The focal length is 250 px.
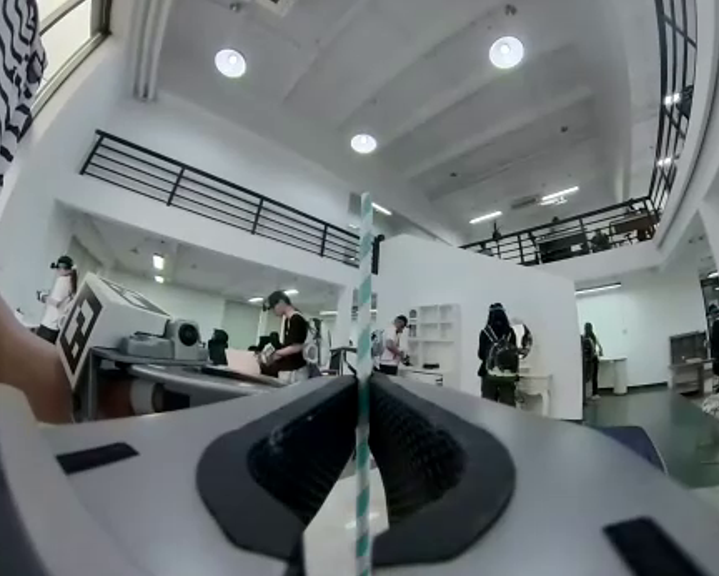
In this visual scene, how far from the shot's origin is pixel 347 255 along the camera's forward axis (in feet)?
17.66

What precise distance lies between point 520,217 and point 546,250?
2675 millimetres

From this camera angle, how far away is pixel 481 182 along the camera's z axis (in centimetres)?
602.5

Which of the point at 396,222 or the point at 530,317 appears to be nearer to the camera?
the point at 530,317

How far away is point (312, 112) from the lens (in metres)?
4.60

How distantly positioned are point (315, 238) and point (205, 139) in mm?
2861

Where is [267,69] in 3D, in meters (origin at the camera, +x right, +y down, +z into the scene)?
(-1.772, -4.012, 3.484)

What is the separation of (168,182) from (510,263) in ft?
18.55

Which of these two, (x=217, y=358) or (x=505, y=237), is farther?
(x=505, y=237)

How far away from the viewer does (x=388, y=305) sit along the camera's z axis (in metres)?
5.24

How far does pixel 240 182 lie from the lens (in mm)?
4064

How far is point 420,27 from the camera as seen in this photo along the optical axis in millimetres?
2763

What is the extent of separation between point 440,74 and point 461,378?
17.899ft

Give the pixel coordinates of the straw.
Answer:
(363, 282)

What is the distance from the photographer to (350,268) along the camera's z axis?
17.546 ft

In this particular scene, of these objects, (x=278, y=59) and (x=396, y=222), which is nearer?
(x=278, y=59)

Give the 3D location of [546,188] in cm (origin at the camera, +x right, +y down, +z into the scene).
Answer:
(534.3, -266.4, 576.4)

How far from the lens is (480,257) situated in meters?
4.02
